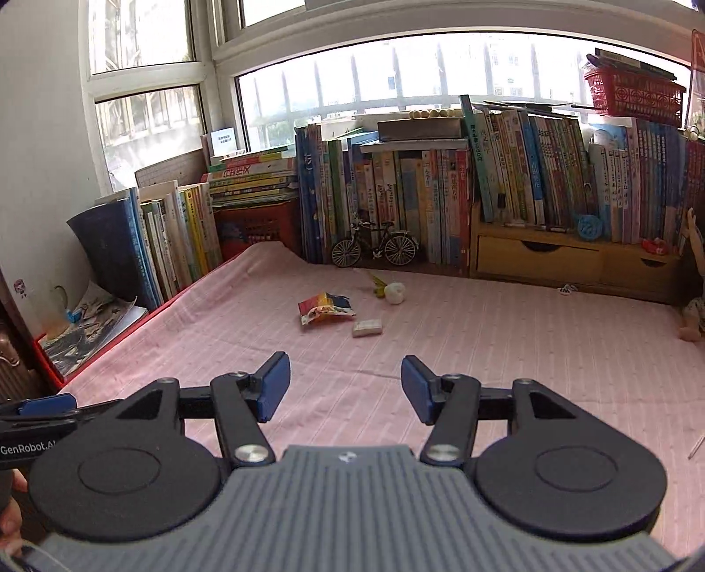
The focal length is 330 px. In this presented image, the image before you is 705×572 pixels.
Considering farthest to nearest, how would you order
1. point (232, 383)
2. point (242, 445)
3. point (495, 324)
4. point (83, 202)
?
point (83, 202)
point (495, 324)
point (232, 383)
point (242, 445)

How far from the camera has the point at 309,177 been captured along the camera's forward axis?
2.093ft

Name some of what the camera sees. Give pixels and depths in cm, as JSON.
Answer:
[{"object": "small white rectangular packet", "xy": [367, 328], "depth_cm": 46.3}, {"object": "small black model bicycle", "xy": [374, 248], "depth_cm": 67.5}, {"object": "yellow-green scrap", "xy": [378, 284], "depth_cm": 56.5}, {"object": "pink striped cloth", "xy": [484, 352], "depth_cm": 40.2}]

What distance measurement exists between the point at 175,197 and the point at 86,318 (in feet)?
1.068

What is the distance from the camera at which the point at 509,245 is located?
534 mm

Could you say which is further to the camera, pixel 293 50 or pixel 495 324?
pixel 293 50

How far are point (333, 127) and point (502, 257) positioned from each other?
425 mm

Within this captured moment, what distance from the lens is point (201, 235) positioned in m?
0.708

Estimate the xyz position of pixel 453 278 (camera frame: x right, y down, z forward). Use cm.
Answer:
(19.0, -0.6, 58.6)

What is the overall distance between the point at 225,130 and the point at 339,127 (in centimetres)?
43.0

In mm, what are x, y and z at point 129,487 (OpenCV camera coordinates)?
(-39, 36, 39)

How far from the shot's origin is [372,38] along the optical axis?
0.644 meters

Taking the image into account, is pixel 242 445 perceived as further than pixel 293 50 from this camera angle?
No

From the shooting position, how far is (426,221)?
0.628 metres

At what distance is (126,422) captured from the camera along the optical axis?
58 mm

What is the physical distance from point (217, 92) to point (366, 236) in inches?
27.79

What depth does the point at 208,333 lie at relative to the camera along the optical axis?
20.19 inches

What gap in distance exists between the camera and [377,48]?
71.3cm
